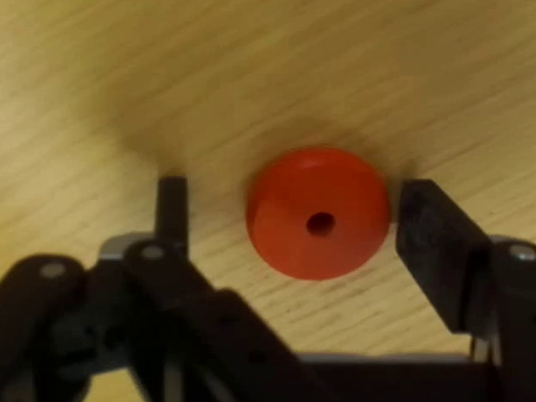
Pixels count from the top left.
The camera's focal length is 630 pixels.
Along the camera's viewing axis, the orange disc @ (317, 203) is 15.7 cm out.
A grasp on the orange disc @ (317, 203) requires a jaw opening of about 3.7 cm.
